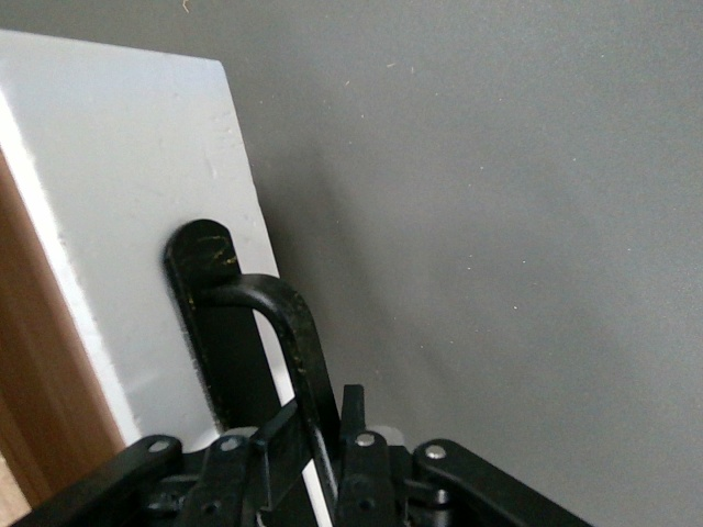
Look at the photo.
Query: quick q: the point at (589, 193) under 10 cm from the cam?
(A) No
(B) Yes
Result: A
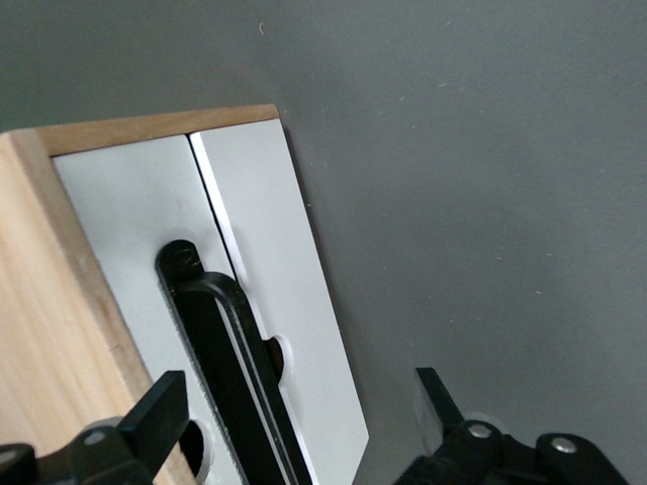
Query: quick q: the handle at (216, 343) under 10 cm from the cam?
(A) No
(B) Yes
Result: A
